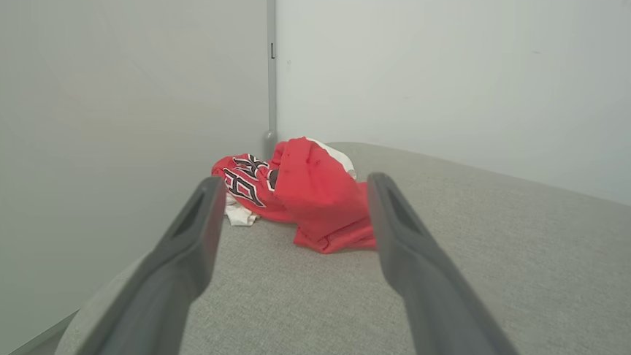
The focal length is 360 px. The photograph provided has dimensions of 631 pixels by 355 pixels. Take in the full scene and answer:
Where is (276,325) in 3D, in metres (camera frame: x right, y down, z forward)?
(-0.031, 0.115, 0.284)

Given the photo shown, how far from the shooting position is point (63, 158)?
511 mm

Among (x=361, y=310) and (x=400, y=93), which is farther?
(x=400, y=93)

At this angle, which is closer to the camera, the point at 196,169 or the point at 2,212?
the point at 2,212

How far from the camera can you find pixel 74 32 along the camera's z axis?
1.559 ft

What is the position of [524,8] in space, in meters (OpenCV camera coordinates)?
(0.355, -0.288, 0.587)

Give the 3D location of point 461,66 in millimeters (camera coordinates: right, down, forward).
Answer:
(278, -213, 672)

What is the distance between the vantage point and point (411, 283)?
0.075 metres

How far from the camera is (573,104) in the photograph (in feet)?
1.976

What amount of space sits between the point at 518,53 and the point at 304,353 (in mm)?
615

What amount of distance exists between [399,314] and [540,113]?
1.757 ft

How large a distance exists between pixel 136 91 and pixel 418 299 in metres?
0.625

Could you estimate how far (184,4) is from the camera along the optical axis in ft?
2.009

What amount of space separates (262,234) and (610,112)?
1.994ft

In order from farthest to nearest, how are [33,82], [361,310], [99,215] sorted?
[99,215], [33,82], [361,310]

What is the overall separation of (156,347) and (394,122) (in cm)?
76.6

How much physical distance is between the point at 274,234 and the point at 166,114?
0.397 metres

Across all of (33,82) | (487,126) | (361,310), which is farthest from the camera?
(487,126)

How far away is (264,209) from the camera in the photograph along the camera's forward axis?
385mm

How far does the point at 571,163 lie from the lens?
639 mm

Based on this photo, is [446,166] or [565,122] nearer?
[446,166]

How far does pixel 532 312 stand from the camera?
283mm

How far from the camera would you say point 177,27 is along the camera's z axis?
0.615m
